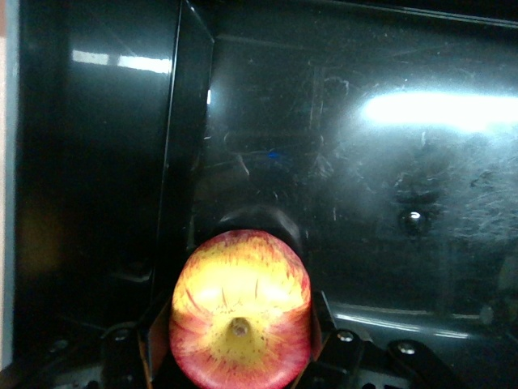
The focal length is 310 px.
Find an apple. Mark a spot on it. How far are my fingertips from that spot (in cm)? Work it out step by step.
Where the fingertips would meet: at (241, 316), depth ≈ 16.4 cm
Apple: at (240, 312), depth ≈ 12.9 cm
Forward = object depth - fingertip depth = 12.9 - 16.4 = -3.5 cm
Right of the fingertips ≈ 0.2 cm
Down from the fingertips ≈ -1.5 cm
Total distance = √(forward² + right² + down²) = √((-3.5)² + 0.2² + (-1.5)²) = 3.8 cm
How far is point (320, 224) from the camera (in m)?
0.185
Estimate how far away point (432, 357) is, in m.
0.101
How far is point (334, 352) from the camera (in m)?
0.104
